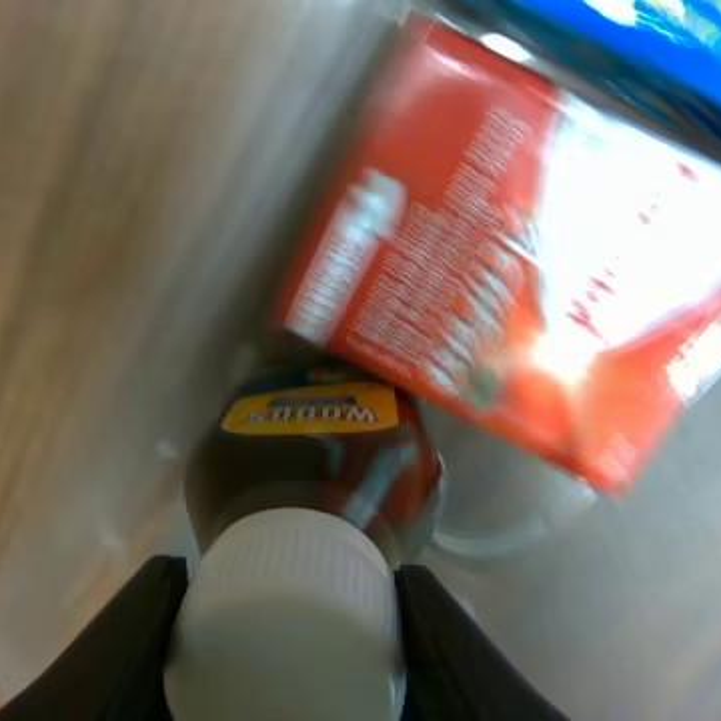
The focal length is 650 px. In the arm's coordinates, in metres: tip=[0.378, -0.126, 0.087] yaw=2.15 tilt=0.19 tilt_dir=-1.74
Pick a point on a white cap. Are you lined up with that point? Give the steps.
White cap: pixel (287, 599)
Spot straight below the gripper: (279, 592)
Error right in the picture ≈ 0.004 m
Error up in the picture ≈ 0.013 m
Picture right, in the arm's axes = (cos(yaw), sin(yaw)) = (cos(2.15), sin(2.15)) = (-0.547, 0.837)
Picture up, in the arm's axes = (-sin(yaw), cos(yaw)) = (-0.837, -0.547)
Move = error right × picture right + error up × picture up = 0.004 × (-0.547, 0.837) + 0.013 × (-0.837, -0.547) = (-0.013, -0.004) m
Target = tip + move = (0.378, -0.126) + (-0.013, -0.004) = (0.365, -0.130) m
Distance to move = √((-0.013)² + (-0.004)²) = 0.014 m
Lined up (within 0.02 m)? 0.014 < 0.02, so yes
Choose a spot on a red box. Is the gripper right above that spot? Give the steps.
Red box: pixel (545, 281)
Spot straight below the gripper: (279, 592)
Error right in the picture ≈ 0.047 m
Error up in the picture ≈ 0.036 m
Picture right, in the arm's axes = (cos(yaw), sin(yaw)) = (cos(2.15), sin(2.15)) = (-0.547, 0.837)
Picture up, in the arm's axes = (-sin(yaw), cos(yaw)) = (-0.837, -0.547)
Move = error right × picture right + error up × picture up = 0.047 × (-0.547, 0.837) + 0.036 × (-0.837, -0.547) = (-0.056, 0.020) m
Target = tip + move = (0.378, -0.126) + (-0.056, 0.020) = (0.322, -0.106) m
Distance to move = √((-0.056)² + 0.020²) = 0.059 m
Lined up (within 0.02 m)? 0.059 ≥ 0.02, so no
